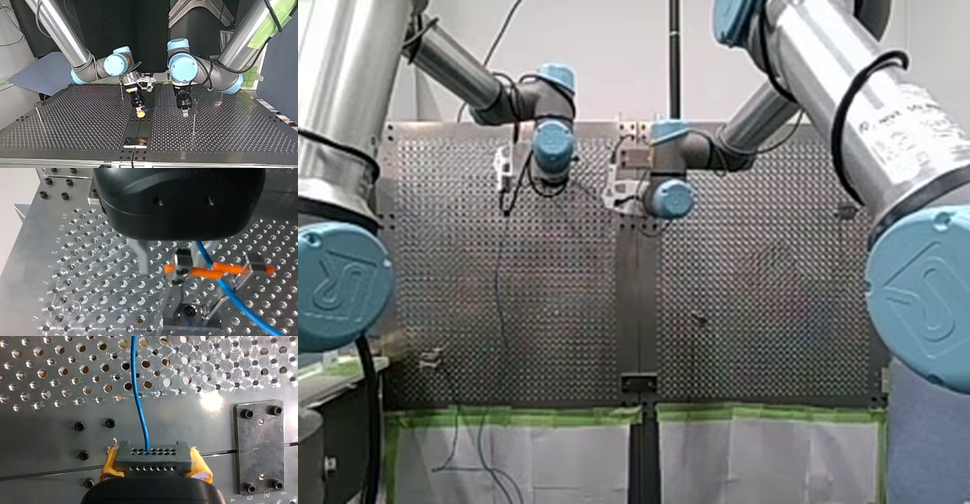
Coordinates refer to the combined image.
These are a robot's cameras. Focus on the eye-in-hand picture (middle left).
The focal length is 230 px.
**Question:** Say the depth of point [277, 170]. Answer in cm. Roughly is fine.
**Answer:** 41 centimeters

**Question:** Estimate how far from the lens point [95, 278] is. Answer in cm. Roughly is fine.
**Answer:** 26 centimeters

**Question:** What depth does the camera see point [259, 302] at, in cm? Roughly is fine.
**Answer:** 25 centimeters

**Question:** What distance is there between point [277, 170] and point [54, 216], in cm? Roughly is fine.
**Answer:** 38 centimeters

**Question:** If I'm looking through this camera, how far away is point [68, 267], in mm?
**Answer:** 264 millimeters

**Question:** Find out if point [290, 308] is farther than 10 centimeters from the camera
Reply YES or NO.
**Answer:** YES

